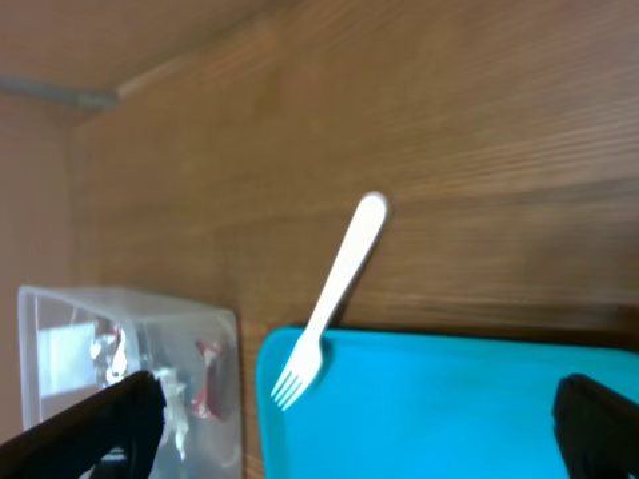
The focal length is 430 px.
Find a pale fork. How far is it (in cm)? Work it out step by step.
Position in the image: (303, 364)
Edge pixels: (282, 408), (381, 195)
Span in the image = √((381 − 282)² + (408 − 195)²) = 235 px
True span ≈ 16.6 cm
Distance from the camera = focal length × true span / span in the image = 430 × 16.6 / 235 = 30.4 cm
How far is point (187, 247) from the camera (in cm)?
43.8
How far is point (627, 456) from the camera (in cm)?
7.1
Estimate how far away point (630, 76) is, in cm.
18.9
